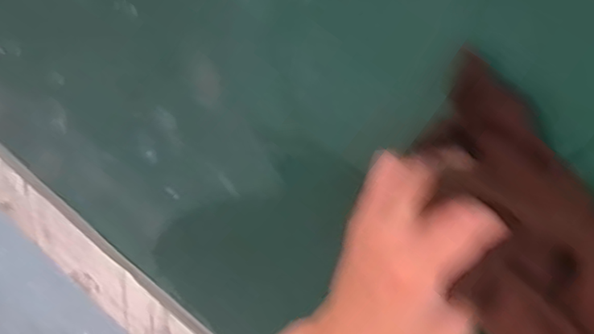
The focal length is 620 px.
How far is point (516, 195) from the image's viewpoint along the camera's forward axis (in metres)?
0.303

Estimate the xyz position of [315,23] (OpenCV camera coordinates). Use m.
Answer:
(0.014, -0.112, 0.476)

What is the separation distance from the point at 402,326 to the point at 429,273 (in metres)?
0.036

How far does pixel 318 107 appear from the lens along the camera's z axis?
1.769 feet

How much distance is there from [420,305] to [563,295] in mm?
70

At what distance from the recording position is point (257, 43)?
1.510 ft

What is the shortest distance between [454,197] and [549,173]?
5.0 cm

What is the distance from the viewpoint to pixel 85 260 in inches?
36.27

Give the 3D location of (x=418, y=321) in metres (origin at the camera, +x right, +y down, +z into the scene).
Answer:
(0.064, 0.081, 0.329)

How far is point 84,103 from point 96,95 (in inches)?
1.14

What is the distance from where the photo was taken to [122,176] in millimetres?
682

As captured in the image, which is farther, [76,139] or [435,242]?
[76,139]

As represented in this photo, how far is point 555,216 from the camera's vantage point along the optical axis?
0.971ft

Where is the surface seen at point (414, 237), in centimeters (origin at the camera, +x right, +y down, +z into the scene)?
(6.2, 3.6, 32.3)

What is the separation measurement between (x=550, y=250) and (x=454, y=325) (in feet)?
0.217

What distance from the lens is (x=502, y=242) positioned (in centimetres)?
29.7

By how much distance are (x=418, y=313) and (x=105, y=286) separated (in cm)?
67.3

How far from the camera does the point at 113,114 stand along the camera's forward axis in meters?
0.640

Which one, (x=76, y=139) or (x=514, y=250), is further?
(x=76, y=139)

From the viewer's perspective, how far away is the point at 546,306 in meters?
0.305
